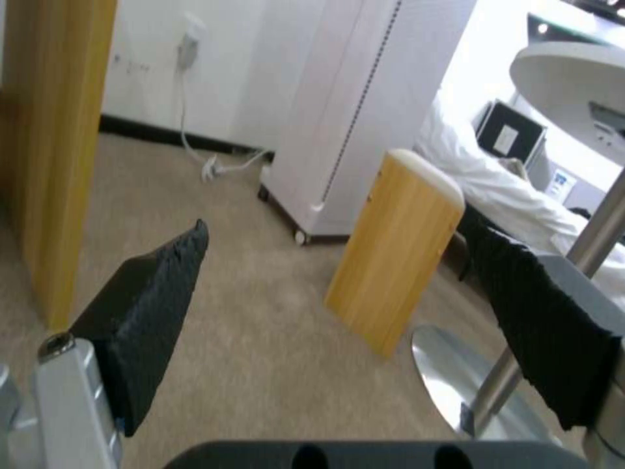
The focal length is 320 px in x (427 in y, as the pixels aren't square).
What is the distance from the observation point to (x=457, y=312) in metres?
1.469

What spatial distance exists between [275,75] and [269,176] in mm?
472

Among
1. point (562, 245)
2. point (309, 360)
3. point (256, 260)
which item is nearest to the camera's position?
point (309, 360)

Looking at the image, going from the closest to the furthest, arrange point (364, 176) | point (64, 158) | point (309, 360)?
point (64, 158) → point (309, 360) → point (364, 176)

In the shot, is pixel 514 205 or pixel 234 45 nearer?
pixel 234 45

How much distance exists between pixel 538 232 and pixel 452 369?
0.995 metres

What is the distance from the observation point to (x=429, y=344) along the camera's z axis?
1.052m

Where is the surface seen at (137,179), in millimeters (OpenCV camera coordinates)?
(-535, -122, 942)

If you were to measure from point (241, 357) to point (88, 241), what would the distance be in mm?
380

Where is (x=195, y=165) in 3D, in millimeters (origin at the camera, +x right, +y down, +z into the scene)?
(-459, -196, 1203)

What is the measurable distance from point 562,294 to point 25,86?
2.396 ft

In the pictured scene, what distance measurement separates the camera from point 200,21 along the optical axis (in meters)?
1.149

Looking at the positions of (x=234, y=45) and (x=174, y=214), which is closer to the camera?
(x=174, y=214)

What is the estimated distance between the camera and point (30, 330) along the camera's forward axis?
0.486 m

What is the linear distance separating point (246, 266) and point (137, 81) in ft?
2.171

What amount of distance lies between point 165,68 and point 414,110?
0.923 metres

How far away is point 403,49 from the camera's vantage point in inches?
38.88

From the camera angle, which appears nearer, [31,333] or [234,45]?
[31,333]

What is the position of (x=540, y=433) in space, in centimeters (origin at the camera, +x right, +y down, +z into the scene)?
(69.0, 46.1, 97.1)

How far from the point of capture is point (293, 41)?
1462 millimetres

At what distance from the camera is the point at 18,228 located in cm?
57.6

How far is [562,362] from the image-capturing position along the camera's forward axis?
0.084 meters

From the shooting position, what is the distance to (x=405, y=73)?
105.1 cm
